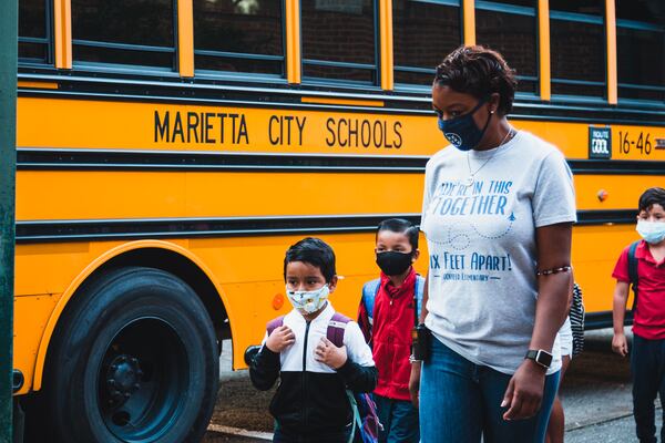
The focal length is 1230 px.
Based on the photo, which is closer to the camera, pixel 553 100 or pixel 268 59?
pixel 268 59

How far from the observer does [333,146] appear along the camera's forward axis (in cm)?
698

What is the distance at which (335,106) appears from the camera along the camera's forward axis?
7000mm

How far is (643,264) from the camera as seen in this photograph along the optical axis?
6426mm

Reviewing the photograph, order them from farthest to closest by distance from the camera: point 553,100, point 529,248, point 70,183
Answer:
1. point 553,100
2. point 70,183
3. point 529,248

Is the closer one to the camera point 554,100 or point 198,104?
point 198,104

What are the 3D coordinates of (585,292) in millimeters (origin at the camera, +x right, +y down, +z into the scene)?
(1753, 495, 8492)

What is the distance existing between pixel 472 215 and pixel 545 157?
26cm

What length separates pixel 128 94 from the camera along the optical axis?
6066 millimetres

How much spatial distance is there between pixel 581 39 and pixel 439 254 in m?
5.49

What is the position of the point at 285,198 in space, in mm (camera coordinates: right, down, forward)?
(-259, -125, 6750)

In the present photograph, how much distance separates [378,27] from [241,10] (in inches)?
39.8

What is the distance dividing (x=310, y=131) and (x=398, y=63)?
0.87m

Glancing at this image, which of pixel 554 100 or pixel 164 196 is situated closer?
pixel 164 196

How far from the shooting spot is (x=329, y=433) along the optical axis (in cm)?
387

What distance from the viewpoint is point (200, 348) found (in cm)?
635

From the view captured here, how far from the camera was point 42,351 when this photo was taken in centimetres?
569

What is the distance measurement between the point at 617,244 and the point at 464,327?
5.60m

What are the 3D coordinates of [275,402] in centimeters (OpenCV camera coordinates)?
(-18, 58, 393)

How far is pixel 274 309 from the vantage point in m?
6.67

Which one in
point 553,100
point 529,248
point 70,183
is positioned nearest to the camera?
point 529,248

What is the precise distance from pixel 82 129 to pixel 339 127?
1697mm

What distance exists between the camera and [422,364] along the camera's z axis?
3678mm
